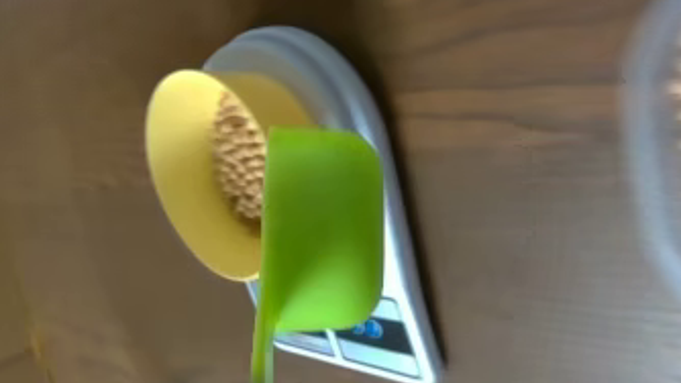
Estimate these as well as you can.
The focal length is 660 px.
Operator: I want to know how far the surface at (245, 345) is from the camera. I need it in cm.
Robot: 54.8cm
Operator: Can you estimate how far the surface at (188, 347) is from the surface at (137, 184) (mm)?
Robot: 168mm
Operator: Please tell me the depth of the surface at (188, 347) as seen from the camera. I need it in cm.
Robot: 62.9cm
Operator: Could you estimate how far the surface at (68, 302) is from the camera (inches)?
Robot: 33.7in
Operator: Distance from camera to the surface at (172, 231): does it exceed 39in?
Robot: no
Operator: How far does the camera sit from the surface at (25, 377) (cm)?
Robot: 101.6cm
